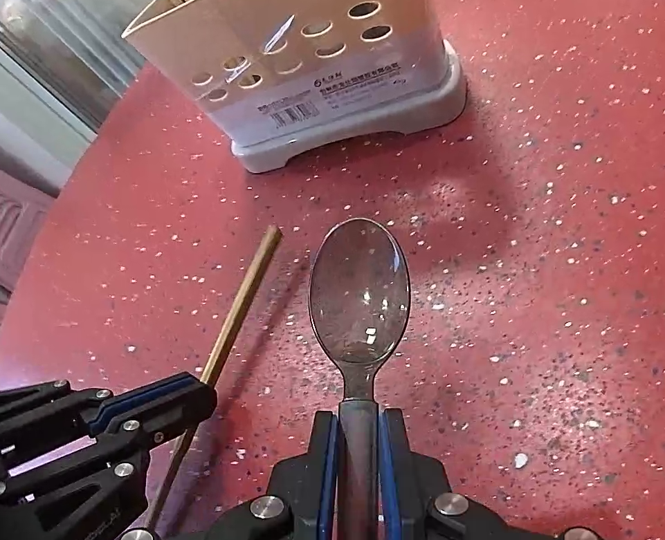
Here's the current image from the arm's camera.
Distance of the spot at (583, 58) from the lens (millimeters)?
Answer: 208 mm
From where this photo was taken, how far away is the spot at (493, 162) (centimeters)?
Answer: 19.9 cm
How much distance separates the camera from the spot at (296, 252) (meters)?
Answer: 0.229 m
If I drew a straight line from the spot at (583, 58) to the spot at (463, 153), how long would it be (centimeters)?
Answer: 11.4 cm
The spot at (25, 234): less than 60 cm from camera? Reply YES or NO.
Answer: NO
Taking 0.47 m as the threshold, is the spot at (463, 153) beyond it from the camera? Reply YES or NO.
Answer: NO
